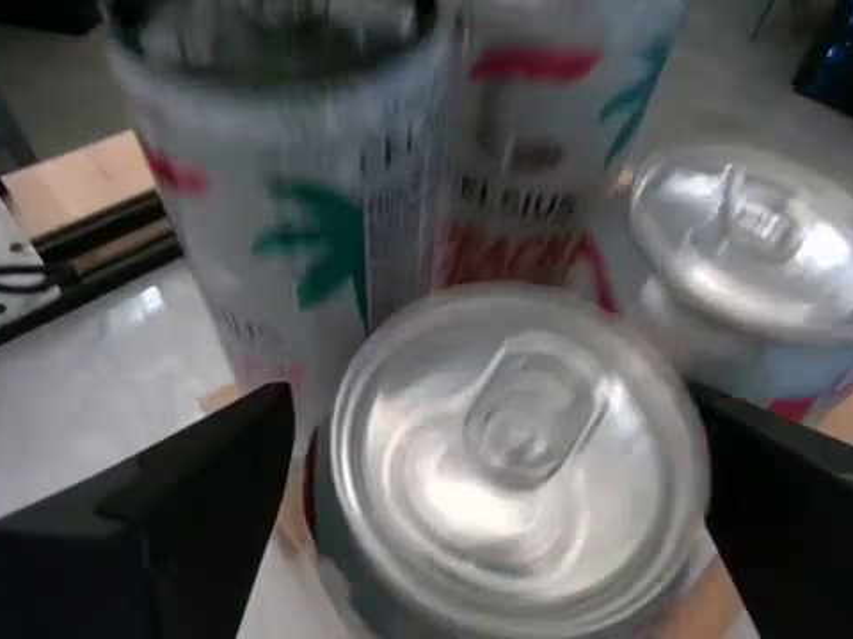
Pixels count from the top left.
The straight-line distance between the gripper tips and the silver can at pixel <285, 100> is 6 cm.
